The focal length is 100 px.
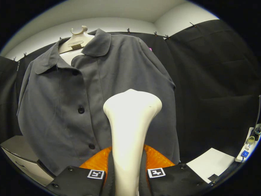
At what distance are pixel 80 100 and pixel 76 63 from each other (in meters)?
0.103

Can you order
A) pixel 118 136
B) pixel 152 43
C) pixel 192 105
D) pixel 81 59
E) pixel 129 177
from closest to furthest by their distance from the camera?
1. pixel 129 177
2. pixel 118 136
3. pixel 81 59
4. pixel 192 105
5. pixel 152 43

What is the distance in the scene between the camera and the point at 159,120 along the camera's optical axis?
0.198 m

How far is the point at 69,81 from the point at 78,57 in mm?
73

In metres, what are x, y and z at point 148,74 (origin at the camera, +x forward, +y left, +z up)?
(0.219, -0.042, 0.063)

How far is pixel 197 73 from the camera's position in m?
0.789

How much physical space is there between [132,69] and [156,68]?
57 millimetres

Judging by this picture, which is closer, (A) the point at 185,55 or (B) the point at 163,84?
(B) the point at 163,84

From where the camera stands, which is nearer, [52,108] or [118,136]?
[118,136]

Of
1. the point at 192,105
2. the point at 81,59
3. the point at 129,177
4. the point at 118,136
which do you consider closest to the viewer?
the point at 129,177

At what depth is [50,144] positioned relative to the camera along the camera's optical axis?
147 millimetres

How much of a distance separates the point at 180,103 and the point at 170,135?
0.870 m

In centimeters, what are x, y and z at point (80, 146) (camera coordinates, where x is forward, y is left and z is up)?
(16.8, 11.1, -12.0)

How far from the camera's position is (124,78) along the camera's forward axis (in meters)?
0.216

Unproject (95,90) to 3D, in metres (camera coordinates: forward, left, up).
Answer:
(0.198, 0.074, 0.020)

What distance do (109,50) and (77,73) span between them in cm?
10.7

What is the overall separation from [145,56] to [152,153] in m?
0.236

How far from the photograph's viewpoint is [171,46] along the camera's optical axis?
1.020m

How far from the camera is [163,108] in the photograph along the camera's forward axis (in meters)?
0.198

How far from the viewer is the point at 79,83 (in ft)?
0.609

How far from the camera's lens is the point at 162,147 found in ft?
0.631

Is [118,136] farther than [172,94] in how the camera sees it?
No

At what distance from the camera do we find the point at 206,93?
0.722 meters
